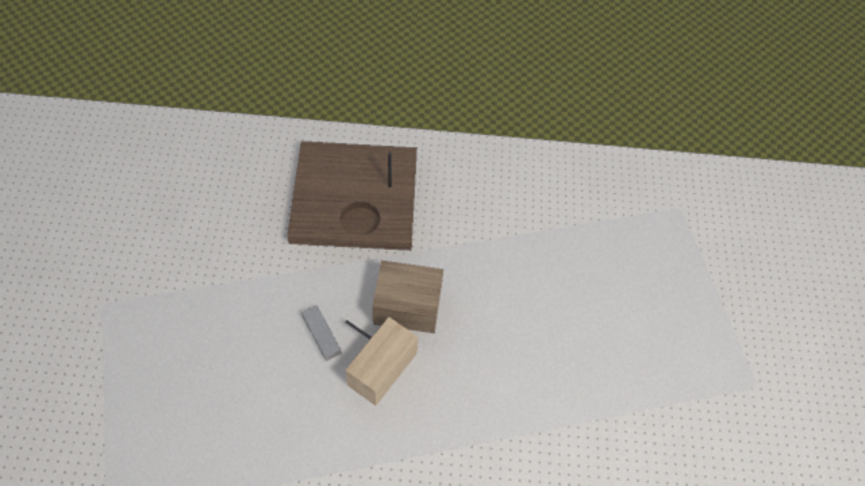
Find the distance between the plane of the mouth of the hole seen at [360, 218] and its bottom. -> Approximately 15 millimeters.
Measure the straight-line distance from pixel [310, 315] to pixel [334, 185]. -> Approximately 172 millimeters.
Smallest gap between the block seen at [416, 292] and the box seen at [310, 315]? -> Approximately 46 millimeters.
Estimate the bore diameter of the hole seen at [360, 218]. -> Approximately 48 millimeters.
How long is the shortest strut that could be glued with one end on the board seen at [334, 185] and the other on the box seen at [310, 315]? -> Approximately 83 millimeters.
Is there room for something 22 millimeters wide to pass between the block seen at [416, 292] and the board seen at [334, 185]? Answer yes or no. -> Yes.
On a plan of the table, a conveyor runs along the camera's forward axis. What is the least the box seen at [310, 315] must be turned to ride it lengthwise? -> Approximately 34°.
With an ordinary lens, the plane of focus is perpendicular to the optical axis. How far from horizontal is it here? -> Approximately 30°.
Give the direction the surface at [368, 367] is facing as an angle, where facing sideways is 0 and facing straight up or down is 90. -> Approximately 90°.
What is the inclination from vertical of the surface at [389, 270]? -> Approximately 90°.
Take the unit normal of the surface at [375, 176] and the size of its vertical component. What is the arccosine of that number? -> Approximately 0°.
